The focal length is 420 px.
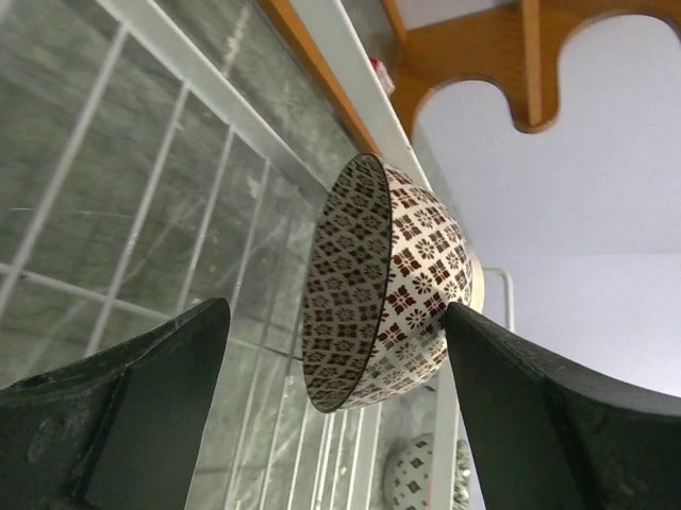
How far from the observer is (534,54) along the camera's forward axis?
0.295 metres

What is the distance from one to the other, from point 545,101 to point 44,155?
0.381 meters

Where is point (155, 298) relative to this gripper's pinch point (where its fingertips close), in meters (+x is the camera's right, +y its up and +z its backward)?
(-0.086, 0.000, -0.044)

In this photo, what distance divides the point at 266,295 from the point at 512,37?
1.154 feet

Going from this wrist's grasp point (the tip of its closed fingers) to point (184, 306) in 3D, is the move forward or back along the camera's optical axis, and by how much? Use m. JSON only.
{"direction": "forward", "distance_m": 0.058}

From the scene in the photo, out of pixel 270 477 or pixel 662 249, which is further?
pixel 662 249

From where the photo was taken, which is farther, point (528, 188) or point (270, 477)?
point (528, 188)

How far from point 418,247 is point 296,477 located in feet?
0.769

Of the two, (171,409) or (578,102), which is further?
(578,102)

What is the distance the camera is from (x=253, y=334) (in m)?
0.256

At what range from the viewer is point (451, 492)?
0.248 m

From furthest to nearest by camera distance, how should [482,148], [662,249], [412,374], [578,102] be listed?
1. [662,249]
2. [482,148]
3. [578,102]
4. [412,374]

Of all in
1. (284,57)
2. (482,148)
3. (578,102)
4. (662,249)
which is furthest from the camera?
(662,249)

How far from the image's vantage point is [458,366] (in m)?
0.119

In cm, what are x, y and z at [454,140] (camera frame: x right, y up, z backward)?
(17.7, 18.0, -63.8)

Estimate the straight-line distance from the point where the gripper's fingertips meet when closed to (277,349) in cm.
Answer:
14.2

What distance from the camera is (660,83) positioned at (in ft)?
1.558

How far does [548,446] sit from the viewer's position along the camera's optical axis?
0.211 feet

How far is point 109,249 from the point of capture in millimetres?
173

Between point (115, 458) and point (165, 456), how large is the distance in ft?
0.075

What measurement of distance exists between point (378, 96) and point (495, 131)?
0.513 meters

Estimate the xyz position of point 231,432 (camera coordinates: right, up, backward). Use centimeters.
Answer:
(-6.2, -10.0, -23.7)

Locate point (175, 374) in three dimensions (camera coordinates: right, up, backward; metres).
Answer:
(-0.040, -0.029, -0.102)

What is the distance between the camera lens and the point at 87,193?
165 millimetres

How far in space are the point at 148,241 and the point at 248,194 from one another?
78 millimetres

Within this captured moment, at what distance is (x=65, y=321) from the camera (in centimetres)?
15.6

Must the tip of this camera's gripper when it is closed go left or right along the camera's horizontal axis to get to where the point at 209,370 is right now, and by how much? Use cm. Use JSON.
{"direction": "left", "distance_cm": 4.1}
